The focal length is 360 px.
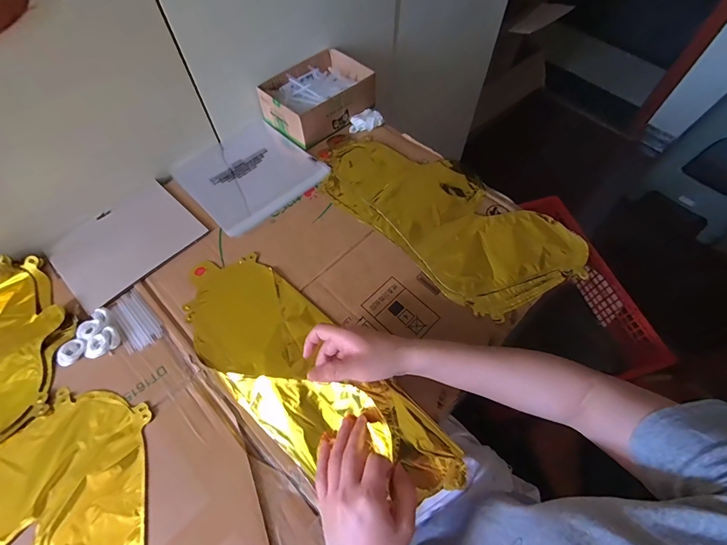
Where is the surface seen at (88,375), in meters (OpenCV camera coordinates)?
(-0.348, 0.130, 0.450)

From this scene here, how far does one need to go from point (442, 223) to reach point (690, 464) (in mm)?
393

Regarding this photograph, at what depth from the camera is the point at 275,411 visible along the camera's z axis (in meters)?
0.404

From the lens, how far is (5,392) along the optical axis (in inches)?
17.10

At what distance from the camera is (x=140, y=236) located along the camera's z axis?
0.567 metres

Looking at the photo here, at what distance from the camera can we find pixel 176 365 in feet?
1.500

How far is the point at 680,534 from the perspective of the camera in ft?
0.722

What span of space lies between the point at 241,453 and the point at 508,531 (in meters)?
0.284

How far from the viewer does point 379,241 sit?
547mm

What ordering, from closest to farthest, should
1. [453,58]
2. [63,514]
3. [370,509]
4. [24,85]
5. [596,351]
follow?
[370,509]
[63,514]
[24,85]
[596,351]
[453,58]

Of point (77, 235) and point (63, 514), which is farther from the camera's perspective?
point (77, 235)

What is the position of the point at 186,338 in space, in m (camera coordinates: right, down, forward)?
(-0.236, 0.088, 0.475)

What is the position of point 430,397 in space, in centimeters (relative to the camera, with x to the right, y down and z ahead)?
(8.2, 15.3, 44.0)

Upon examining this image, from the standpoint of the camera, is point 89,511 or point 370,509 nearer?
point 370,509

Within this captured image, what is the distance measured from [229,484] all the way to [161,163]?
53.5cm

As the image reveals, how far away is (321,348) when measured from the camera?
41.5cm

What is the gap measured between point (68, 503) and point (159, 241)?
13.62 inches

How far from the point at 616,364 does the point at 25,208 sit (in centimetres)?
109.2

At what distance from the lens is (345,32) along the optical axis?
0.795m

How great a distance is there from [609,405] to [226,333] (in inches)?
17.48

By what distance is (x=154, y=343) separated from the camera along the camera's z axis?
468mm

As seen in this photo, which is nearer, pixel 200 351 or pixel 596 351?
pixel 200 351

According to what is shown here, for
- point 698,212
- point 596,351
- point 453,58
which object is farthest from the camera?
point 698,212
